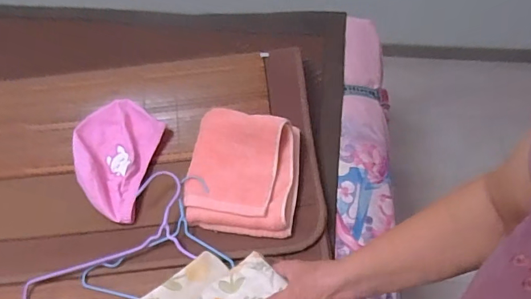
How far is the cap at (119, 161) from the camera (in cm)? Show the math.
Edges: (131, 100), (95, 208)
Actual size ≈ 19.2 cm
Size in pixels = √((131 − 95)² + (208 − 100)²) = 114 px
Focal length ≈ 430 px
Distance = focal length × actual size ÷ size in pixels = 430 × 19.2 ÷ 114 = 72.4 cm
